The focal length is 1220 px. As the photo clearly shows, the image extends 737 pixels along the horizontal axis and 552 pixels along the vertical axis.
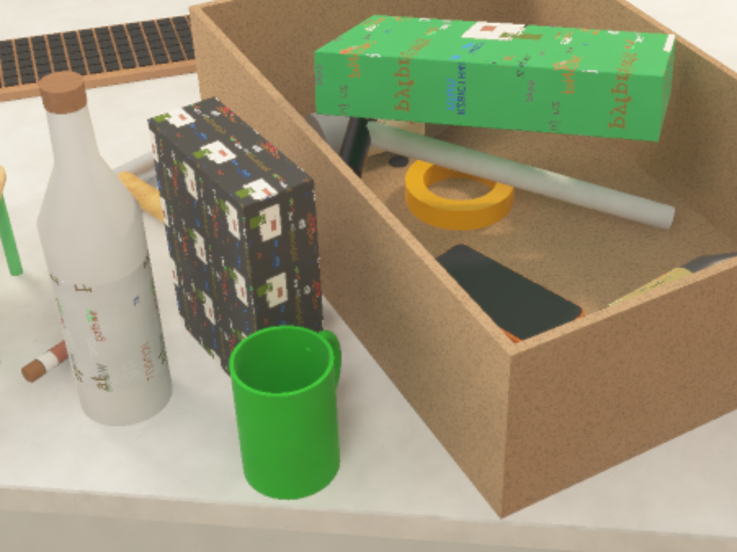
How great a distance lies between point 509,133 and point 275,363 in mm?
511

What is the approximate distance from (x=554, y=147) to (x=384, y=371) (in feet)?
1.314

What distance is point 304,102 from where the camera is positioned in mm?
1364

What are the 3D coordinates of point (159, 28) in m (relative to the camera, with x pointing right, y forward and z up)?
(-0.260, 1.543, 0.309)

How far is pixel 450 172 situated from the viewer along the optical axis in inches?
50.57

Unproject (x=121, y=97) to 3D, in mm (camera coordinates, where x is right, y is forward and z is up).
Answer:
(-285, 1440, 208)

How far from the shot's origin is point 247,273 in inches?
36.71

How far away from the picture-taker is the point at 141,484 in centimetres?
97.3

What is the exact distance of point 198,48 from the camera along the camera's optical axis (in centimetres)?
125.8

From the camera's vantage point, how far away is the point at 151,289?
0.973 metres

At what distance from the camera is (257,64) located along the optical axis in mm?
1309

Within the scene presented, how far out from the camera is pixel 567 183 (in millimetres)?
1188

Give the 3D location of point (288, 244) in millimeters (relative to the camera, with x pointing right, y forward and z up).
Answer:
(-61, 934, 24)

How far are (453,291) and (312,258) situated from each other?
13.3 centimetres

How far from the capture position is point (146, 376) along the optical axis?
1.002 metres

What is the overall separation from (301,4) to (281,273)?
44.8cm
